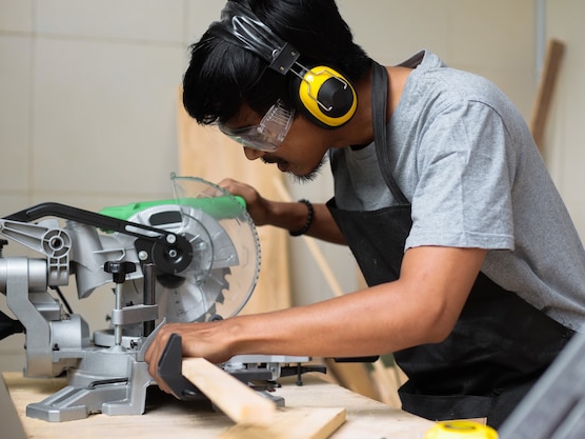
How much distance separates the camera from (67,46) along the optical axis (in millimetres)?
2804

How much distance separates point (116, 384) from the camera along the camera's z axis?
1496 millimetres

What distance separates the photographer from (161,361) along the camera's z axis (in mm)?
1295

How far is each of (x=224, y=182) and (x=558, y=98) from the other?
73.7 inches

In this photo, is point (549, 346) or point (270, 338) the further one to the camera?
point (549, 346)

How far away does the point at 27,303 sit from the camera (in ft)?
5.22

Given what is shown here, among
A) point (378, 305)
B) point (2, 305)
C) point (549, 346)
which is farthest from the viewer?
point (2, 305)

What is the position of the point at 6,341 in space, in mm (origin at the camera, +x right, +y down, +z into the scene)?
(-1044, 446, 2732)

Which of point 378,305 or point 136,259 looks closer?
point 378,305

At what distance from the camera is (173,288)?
1.74m

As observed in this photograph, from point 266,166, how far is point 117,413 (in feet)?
5.32

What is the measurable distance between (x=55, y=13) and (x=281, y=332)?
1.96 meters

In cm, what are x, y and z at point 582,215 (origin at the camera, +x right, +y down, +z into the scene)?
(118, -2, 309)

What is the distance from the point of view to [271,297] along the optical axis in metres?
2.85

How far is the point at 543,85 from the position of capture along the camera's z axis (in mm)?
3246

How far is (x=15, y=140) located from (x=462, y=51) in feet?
6.18

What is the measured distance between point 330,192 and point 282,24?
1.61 meters

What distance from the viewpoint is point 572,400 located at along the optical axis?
2.83 feet

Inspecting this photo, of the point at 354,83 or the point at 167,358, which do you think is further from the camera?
the point at 354,83

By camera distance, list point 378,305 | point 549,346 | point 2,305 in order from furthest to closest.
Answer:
point 2,305 > point 549,346 > point 378,305

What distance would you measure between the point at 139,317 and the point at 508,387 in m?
0.79

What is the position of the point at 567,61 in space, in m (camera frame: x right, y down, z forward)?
(1.18, -0.68, 3.25)

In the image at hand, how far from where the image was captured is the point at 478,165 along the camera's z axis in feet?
4.41
